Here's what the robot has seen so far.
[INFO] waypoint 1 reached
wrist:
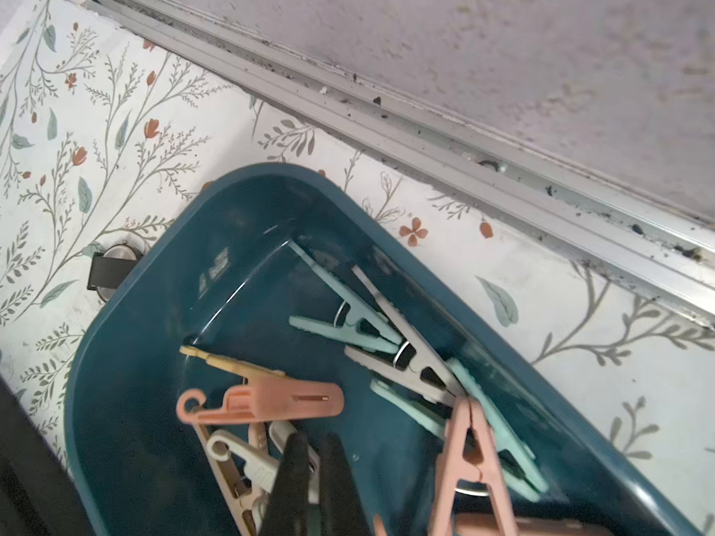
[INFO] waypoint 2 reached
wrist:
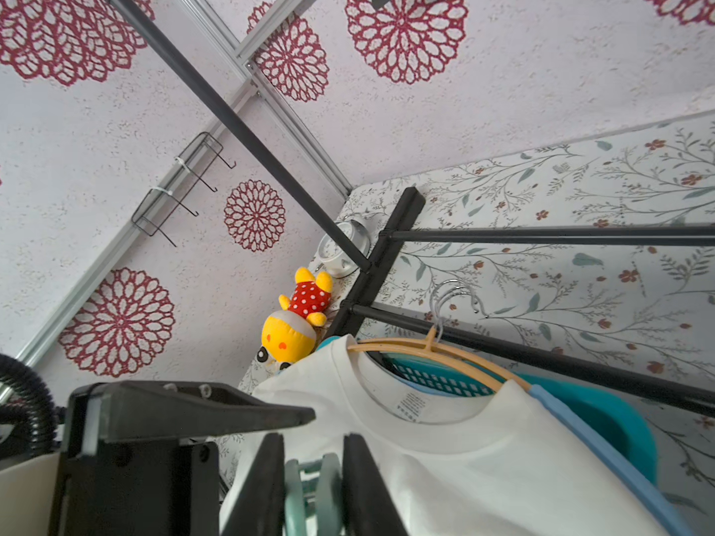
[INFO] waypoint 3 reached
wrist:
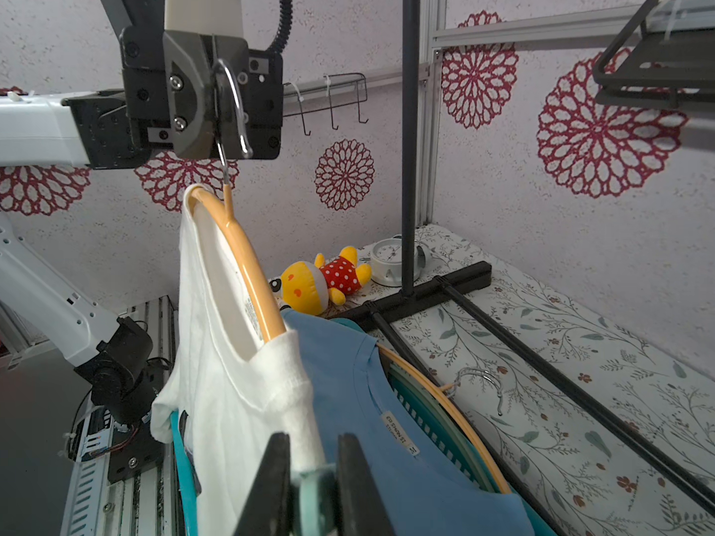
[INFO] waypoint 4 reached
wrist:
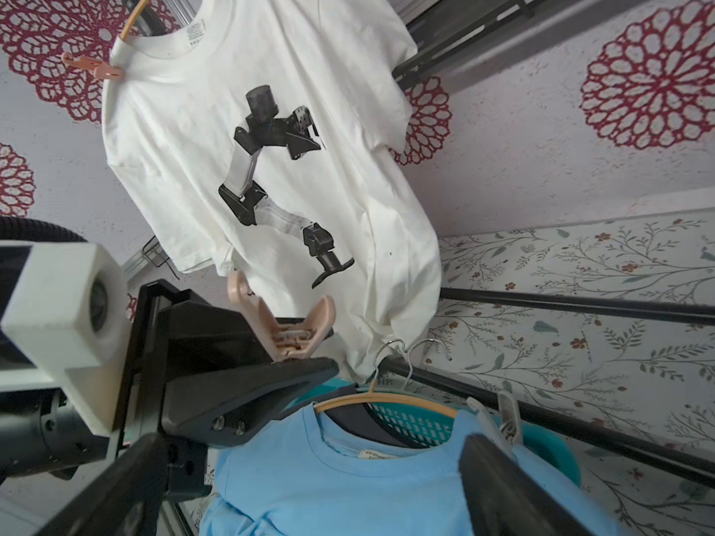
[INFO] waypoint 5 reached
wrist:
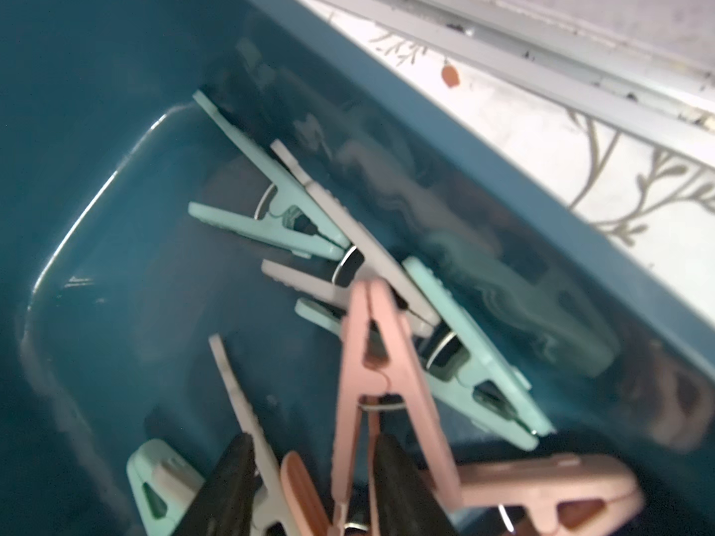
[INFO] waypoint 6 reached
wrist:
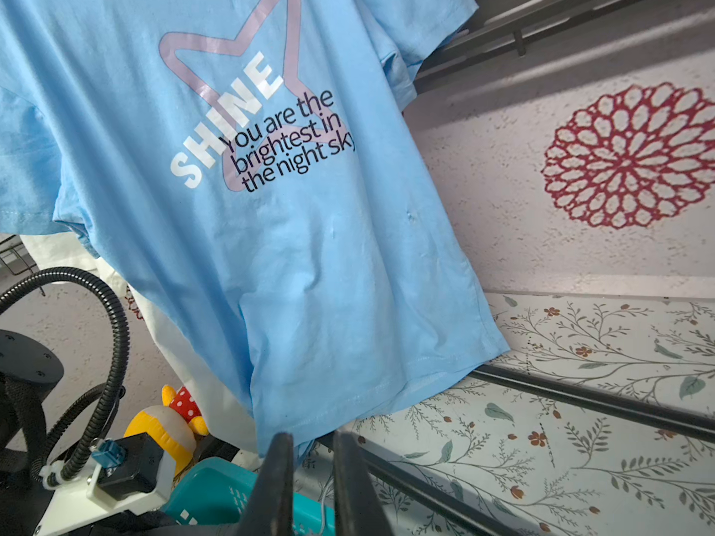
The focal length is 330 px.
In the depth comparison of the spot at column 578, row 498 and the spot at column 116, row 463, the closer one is the spot at column 116, row 463.
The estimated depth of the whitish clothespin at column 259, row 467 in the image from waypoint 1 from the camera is 155 mm.
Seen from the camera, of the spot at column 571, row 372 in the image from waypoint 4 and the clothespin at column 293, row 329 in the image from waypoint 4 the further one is the spot at column 571, row 372 in the image from waypoint 4.
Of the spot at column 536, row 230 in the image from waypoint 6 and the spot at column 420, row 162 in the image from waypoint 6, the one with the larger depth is the spot at column 536, row 230 in the image from waypoint 6.
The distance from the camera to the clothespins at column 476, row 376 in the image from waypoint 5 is 102 mm.
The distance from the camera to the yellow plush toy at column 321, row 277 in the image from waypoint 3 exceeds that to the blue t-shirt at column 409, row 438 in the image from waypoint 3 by 323 mm.
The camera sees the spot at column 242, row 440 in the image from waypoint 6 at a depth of 426 mm.
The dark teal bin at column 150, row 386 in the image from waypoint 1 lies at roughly 175 mm from the camera.
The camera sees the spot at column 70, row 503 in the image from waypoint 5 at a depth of 107 mm.
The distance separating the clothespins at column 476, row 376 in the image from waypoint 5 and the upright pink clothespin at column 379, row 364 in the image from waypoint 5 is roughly 32 mm.
